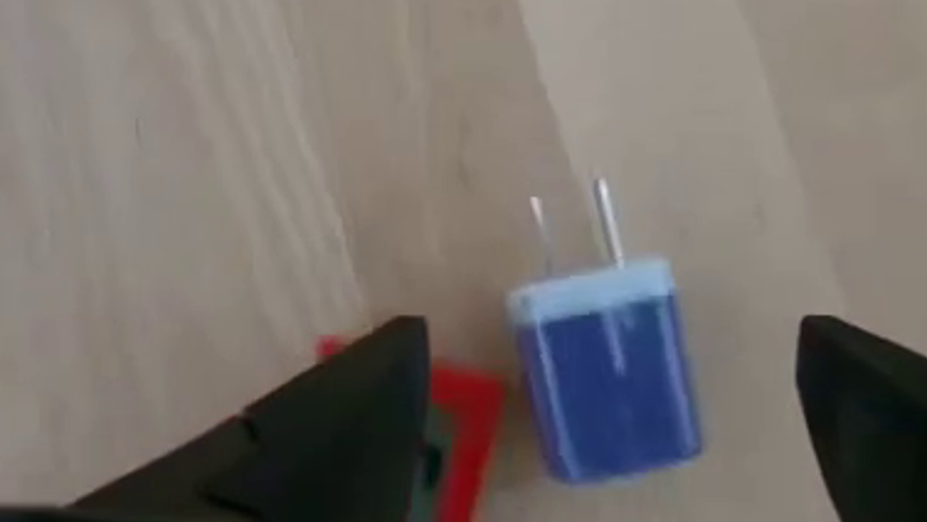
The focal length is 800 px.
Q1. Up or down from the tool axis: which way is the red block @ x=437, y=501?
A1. down

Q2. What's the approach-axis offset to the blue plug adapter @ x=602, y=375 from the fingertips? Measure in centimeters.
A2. 2.1 cm

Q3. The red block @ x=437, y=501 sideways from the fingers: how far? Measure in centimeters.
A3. 2.8 cm to the left

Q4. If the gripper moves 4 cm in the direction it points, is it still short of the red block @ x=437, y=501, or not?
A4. no

